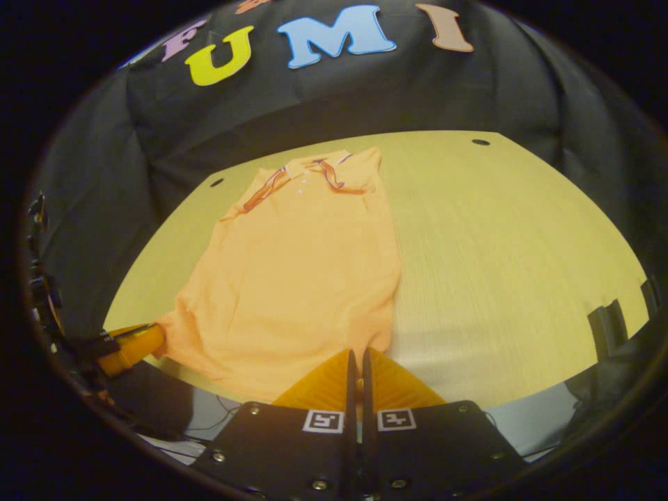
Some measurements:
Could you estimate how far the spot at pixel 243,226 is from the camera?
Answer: 367 millimeters.
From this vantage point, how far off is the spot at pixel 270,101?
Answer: 563 millimeters.
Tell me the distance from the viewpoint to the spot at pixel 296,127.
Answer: 635 millimeters.
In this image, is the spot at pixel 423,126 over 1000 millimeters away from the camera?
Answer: No.
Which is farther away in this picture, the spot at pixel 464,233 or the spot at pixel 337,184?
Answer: The spot at pixel 337,184.
